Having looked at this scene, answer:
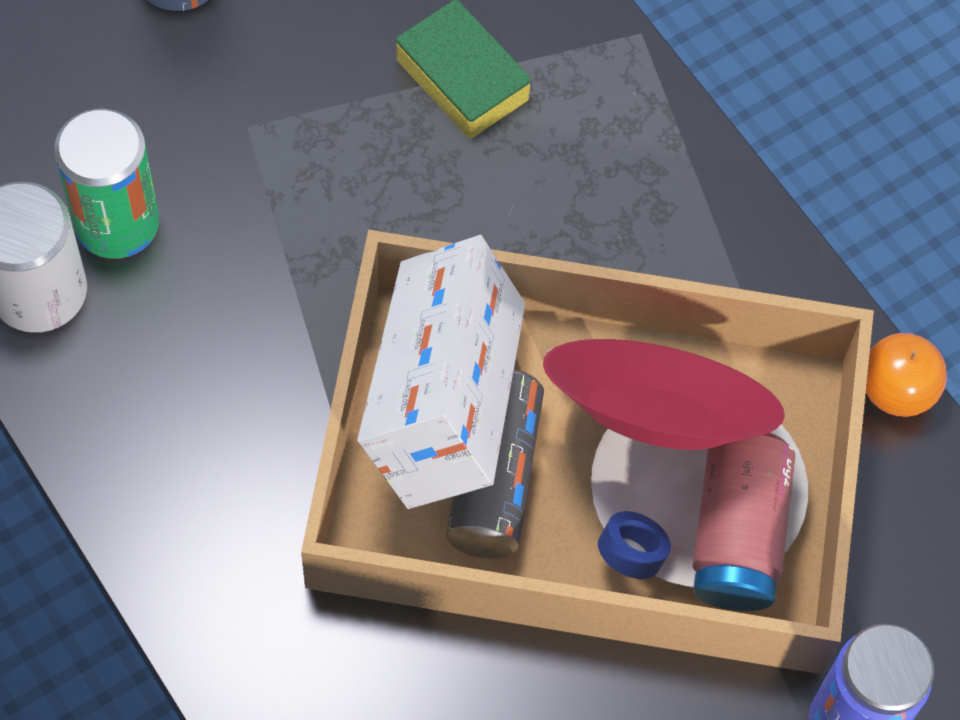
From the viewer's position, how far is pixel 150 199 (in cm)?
174.3

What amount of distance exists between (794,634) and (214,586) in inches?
16.52

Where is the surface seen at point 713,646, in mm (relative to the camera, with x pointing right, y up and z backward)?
(167, -205, -1642)

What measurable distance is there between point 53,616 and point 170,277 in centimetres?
95.3

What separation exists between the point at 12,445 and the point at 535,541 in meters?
0.400

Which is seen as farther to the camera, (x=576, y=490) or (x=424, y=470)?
(x=576, y=490)

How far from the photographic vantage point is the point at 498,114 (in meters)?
1.835

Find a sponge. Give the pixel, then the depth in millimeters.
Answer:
[463, 68], 1828 millimeters

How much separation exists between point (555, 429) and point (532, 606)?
160mm

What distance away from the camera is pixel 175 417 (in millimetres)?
1727

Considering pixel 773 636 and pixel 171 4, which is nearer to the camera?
pixel 773 636

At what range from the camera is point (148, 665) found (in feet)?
5.431

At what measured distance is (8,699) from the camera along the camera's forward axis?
2.582 metres

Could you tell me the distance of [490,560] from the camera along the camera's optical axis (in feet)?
5.524

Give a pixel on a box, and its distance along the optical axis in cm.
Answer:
(443,374), 158.7 cm

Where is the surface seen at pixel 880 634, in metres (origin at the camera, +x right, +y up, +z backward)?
(0.266, -0.182, -1.526)

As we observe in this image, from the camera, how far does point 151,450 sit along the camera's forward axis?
1715 mm

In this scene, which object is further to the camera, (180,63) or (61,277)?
(180,63)

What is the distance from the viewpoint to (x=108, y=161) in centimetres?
167.9
